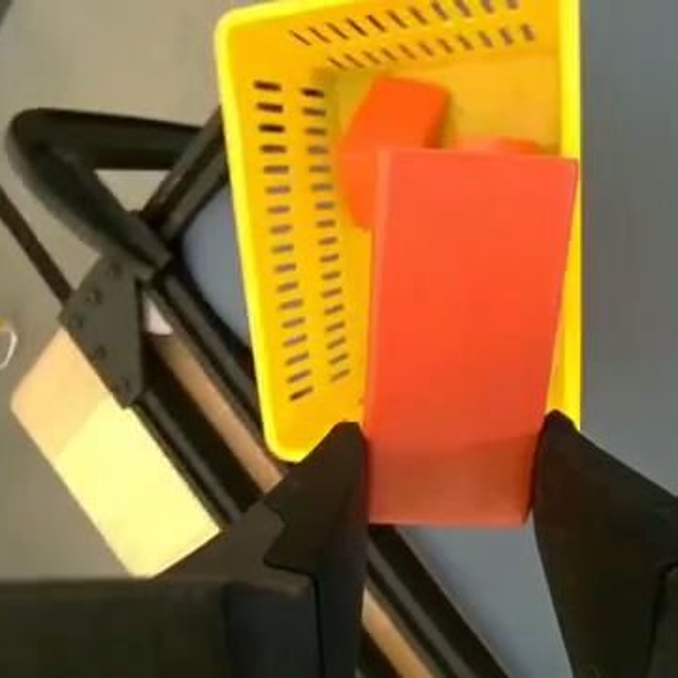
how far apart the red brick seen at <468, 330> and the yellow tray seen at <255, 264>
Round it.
approx 14 centimeters

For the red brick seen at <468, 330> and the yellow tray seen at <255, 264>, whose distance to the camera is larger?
The yellow tray, by depth.

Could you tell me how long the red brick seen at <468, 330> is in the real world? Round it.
Around 6 centimeters long.

